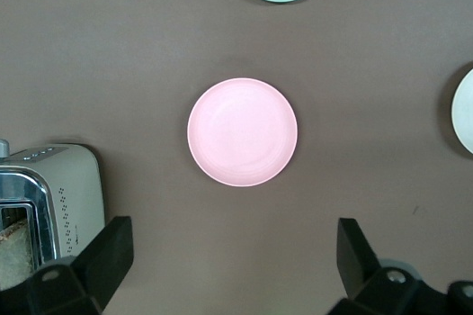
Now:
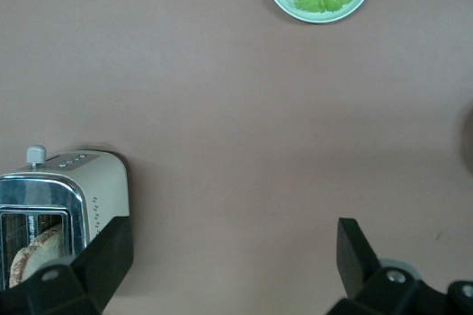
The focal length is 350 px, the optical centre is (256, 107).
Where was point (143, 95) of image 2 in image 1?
[110, 85]
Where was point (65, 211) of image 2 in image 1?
[29, 204]
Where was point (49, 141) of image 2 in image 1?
[15, 137]
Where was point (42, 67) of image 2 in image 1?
[5, 61]
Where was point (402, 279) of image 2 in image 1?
on the gripper
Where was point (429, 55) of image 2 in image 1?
[396, 30]
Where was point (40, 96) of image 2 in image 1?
[4, 91]
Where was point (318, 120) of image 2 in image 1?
[289, 100]
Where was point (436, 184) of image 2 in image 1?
[410, 158]
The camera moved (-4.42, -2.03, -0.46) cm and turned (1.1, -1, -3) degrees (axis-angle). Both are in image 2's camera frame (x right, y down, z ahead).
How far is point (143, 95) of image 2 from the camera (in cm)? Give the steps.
Match in image 1: (110, 85)
Lens distortion: small
Without the rotation = (110, 85) rotated by (-1.1, 1, 3) degrees = (118, 84)
Shift in x = 118 − 143 = -25 px
Pixels from centre = 118 − 256 = -138 px
Depth = (focal length × move right − pixels from centre × move ahead) ÷ shift = (350 × (-4.42) − (-138) × (-0.46)) ÷ (-25) = (-1547 − 63.48) ÷ (-25) = -1610.48 ÷ (-25) = 64.4 cm
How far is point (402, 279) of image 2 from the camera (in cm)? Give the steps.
Match in image 1: it moves with the camera, so can't triangulate
Depth ≈ 10.3 cm
